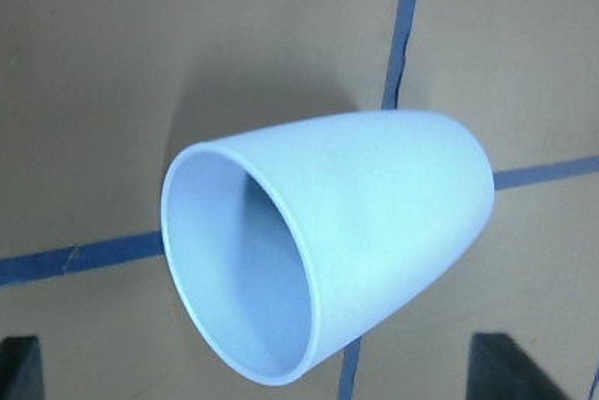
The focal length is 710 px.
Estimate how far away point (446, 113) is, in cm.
32.1
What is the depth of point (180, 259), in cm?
24.9
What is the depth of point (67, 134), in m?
0.229
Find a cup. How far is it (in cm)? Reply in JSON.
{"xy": [306, 227], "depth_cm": 20.2}
